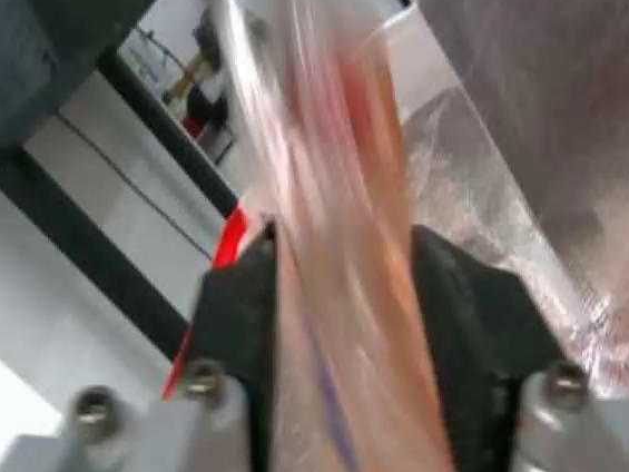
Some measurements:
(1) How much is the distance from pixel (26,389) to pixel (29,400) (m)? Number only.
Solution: 0.014
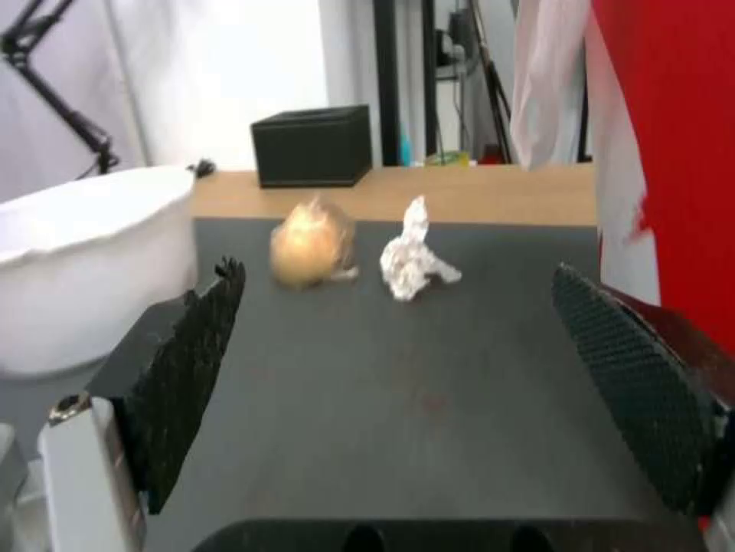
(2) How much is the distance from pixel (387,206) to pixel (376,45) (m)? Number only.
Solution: 0.402
